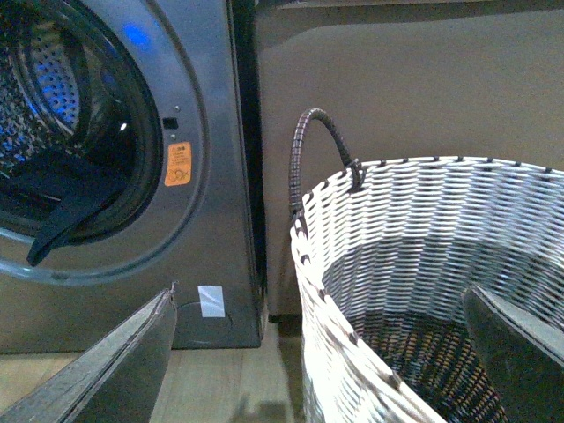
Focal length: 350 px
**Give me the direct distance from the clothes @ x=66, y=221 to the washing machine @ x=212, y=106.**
About 27 centimeters, straight-line.

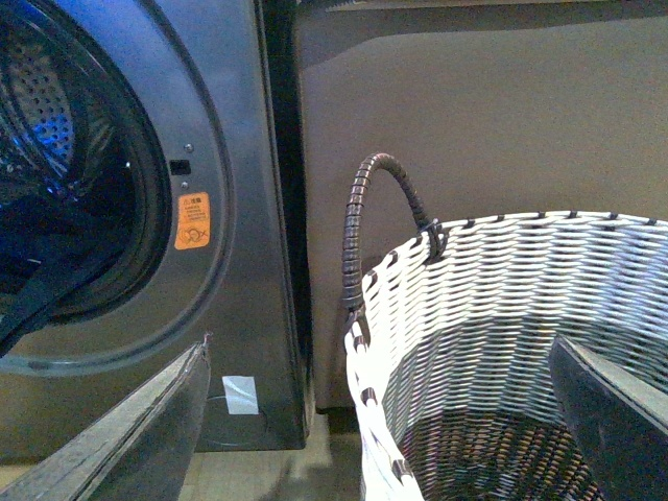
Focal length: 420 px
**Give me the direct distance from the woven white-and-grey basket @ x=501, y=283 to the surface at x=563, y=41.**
About 22 centimeters, straight-line.

